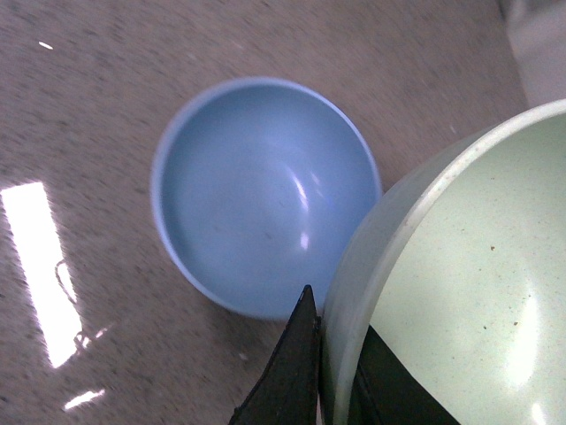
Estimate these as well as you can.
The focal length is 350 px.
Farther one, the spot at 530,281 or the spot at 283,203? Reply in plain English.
I think the spot at 283,203.
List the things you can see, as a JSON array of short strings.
["blue bowl", "white bowl-like dish", "black gripper fingers", "speckled grey-brown surface"]
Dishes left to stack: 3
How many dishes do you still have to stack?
I still have 3 dishes to stack.
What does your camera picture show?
My black gripper is at the rim of a pale, whitish round dish, with a blue round dish behind it on a shiny, speckled surface.
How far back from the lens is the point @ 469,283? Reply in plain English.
It's roughly 14.3 cm from the lens.
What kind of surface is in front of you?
A shiny, speckled grey-brown surface
